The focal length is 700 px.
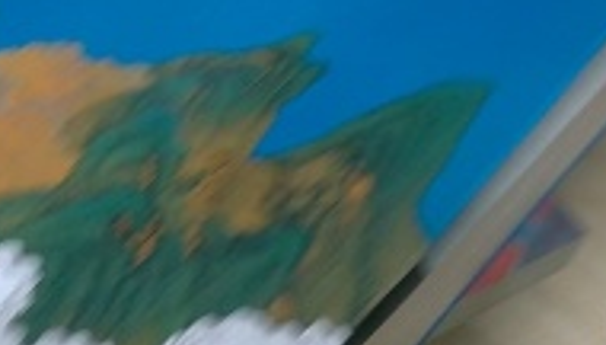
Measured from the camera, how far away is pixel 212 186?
0.405 feet

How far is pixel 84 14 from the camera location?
15.5 cm

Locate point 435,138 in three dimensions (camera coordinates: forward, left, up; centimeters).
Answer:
(12.5, -2.2, 0.5)

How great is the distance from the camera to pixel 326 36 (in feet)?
0.471

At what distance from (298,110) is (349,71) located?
0.51 inches

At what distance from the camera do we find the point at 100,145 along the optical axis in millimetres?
132

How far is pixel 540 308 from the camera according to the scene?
0.217 metres

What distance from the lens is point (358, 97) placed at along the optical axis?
0.133m

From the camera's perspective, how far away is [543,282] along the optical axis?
8.73 inches

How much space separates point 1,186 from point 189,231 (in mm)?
40

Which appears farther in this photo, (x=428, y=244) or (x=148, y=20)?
(x=148, y=20)

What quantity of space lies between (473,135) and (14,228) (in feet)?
0.273

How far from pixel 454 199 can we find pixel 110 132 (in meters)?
0.065

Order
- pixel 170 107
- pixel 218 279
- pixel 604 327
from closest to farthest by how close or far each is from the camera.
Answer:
1. pixel 218 279
2. pixel 170 107
3. pixel 604 327

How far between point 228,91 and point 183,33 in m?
0.021

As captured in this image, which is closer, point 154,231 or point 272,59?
point 154,231

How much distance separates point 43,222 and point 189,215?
0.028m

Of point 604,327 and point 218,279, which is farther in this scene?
point 604,327

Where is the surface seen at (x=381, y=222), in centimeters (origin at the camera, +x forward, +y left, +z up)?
(11.5, -1.2, -0.8)

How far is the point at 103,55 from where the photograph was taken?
14.7 cm

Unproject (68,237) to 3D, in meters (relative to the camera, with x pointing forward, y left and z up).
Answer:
(0.120, 0.042, -0.012)

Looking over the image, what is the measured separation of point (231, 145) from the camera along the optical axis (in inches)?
5.07

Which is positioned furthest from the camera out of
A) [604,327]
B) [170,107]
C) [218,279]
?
[604,327]
